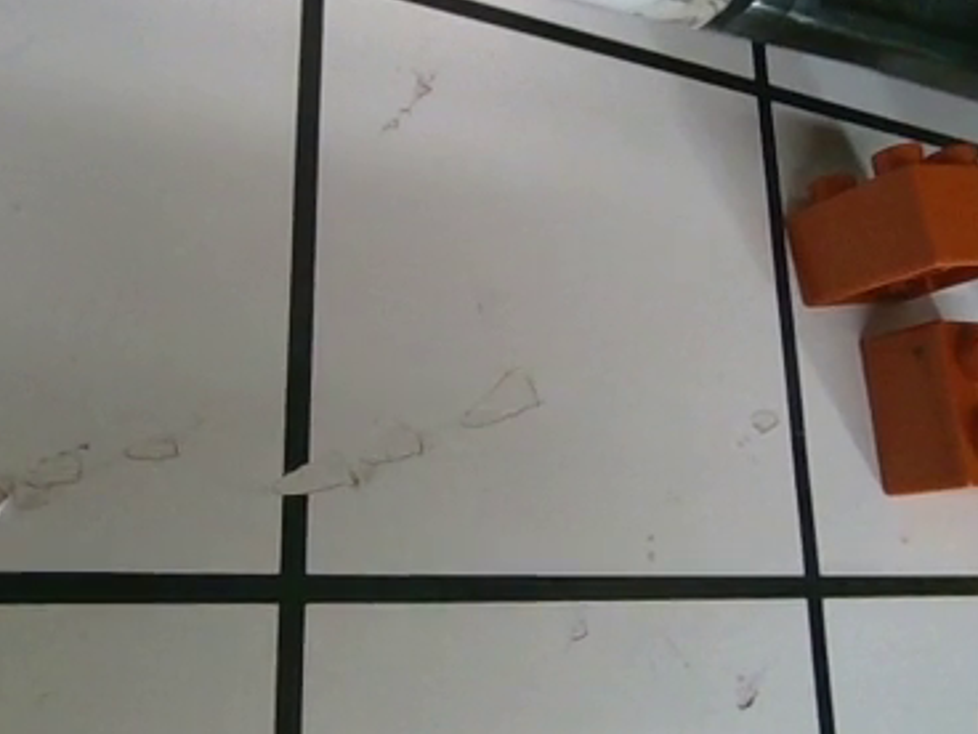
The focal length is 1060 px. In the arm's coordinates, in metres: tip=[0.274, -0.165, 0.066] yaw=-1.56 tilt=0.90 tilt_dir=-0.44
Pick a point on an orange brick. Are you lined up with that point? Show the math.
Orange brick: at (963, 389)
Going straight down, the gripper lands at: (249, 659)
Gap right in the picture: about 0.128 m
Gap up in the picture: about 0.047 m
Picture right, in the arm's axes = (cos(yaw), sin(yaw)) = (cos(-1.56), sin(-1.56)) = (0.011, -1.000)
Picture up, in the arm's axes = (-sin(yaw), cos(yaw)) = (1.000, 0.011)
Move = gap right * picture right + gap up * picture up = 0.128 * (0.011, -1.000) + 0.047 * (1.000, 0.011) = (0.048, -0.127) m
Target = tip + move = (0.274, -0.165) + (0.048, -0.127) = (0.322, -0.292) m
Distance to move = sqrt(0.048^2 + (-0.127)^2) = 0.136 m
Lined up (within 0.02 m)? 0.136 >= 0.02, so no
